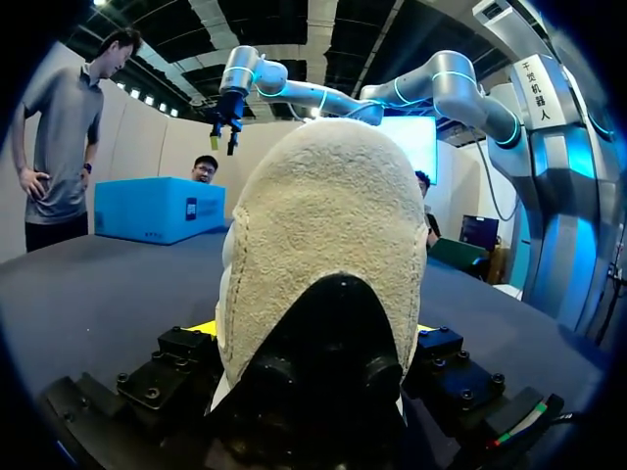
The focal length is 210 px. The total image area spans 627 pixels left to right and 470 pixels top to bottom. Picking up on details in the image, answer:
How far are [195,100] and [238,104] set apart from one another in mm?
5953

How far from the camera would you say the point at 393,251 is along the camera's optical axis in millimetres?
61

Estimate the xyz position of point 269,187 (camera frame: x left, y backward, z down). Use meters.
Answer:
(0.013, -0.061, -0.016)

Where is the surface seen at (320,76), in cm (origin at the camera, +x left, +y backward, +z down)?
(-22.7, -413.6, -419.6)

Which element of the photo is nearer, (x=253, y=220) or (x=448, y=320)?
(x=253, y=220)

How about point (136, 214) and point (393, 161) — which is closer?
point (393, 161)

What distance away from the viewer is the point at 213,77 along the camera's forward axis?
11.969ft

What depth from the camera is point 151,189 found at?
12.83 inches

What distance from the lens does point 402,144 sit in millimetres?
1636

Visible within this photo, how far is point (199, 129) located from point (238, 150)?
0.633m

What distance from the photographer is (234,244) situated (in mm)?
60

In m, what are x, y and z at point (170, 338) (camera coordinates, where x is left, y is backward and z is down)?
(0.054, -0.059, 0.038)

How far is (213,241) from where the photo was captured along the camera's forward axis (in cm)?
44.9

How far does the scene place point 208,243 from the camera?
428mm

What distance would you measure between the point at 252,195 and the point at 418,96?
2.117 ft

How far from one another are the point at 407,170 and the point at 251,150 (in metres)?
2.690

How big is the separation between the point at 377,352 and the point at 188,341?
0.218ft

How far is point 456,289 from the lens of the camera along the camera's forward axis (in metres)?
0.271

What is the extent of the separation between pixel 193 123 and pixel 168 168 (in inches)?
26.24

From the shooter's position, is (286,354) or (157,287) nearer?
(286,354)

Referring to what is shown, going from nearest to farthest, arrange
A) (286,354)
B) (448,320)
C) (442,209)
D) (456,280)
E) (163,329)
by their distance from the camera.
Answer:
(286,354)
(163,329)
(448,320)
(456,280)
(442,209)

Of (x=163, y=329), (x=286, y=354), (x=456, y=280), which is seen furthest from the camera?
(x=456, y=280)

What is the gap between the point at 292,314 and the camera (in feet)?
0.172
